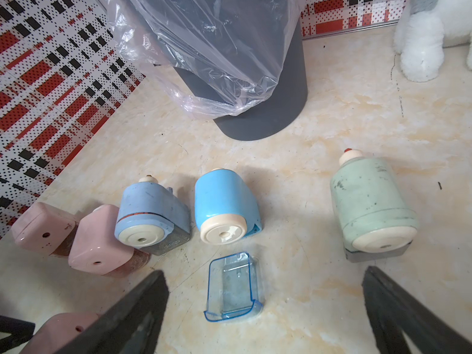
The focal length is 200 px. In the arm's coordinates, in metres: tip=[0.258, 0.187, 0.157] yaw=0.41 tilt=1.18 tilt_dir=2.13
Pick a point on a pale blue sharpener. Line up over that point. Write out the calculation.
Pale blue sharpener: pixel (227, 214)
Where the gripper would land: (312, 320)
Gap right in the picture ≈ -0.062 m
Gap up in the picture ≈ 0.078 m
Picture right, in the arm's axes = (cos(yaw), sin(yaw)) = (cos(0.41), sin(0.41)) = (0.917, 0.399)
Picture up, in the arm's axes = (-sin(yaw), cos(yaw)) = (-0.399, 0.917)
Move = gap right × picture right + gap up × picture up = -0.062 × (0.917, 0.399) + 0.078 × (-0.399, 0.917) = (-0.088, 0.047) m
New position = tip + move = (0.258, 0.187) + (-0.088, 0.047) = (0.170, 0.234) m
Length of the move = √((-0.088)² + 0.047²) = 0.100 m
Lined up before the move (within 0.02 m)? 0.100 ≥ 0.02, so no
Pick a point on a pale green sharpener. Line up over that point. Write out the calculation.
Pale green sharpener: pixel (379, 223)
Where the gripper would land: (312, 320)
Gap right in the picture ≈ 0.070 m
Gap up in the picture ≈ 0.047 m
Picture right, in the arm's axes = (cos(yaw), sin(yaw)) = (cos(0.41), sin(0.41)) = (0.917, 0.399)
Picture up, in the arm's axes = (-sin(yaw), cos(yaw)) = (-0.399, 0.917)
Move = gap right × picture right + gap up × picture up = 0.070 × (0.917, 0.399) + 0.047 × (-0.399, 0.917) = (0.045, 0.071) m
New position = tip + move = (0.258, 0.187) + (0.045, 0.071) = (0.303, 0.258) m
Length of the move = √(0.045² + 0.071²) = 0.084 m
Lined up before the move (within 0.02 m)? 0.084 ≥ 0.02, so no
